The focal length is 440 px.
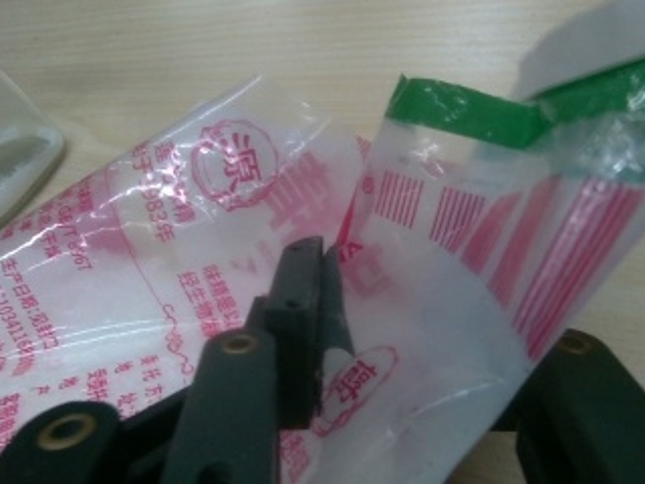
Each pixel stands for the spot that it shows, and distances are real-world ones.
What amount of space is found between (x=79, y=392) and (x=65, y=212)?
0.212 feet

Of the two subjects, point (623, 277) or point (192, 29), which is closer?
point (623, 277)

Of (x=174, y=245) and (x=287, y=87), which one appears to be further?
(x=287, y=87)

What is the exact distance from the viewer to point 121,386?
0.413 ft

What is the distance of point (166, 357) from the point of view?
5.23 inches

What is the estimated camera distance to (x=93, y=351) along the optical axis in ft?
0.466

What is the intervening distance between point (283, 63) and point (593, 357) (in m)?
0.203

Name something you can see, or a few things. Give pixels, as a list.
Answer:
- green band (470, 111)

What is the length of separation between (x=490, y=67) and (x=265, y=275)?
0.135m

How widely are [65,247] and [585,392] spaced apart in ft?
0.517

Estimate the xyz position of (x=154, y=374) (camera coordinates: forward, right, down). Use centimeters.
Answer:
(12.7, -4.8, 3.8)

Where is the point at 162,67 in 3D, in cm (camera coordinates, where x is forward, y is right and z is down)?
(25.0, -9.0, -9.9)

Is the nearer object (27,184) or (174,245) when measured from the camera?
(174,245)

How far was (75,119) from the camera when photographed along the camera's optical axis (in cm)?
23.7

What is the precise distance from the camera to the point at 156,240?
16.2 cm

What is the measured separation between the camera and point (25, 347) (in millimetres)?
147

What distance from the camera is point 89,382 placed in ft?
0.426

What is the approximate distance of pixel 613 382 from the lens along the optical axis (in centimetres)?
6.3
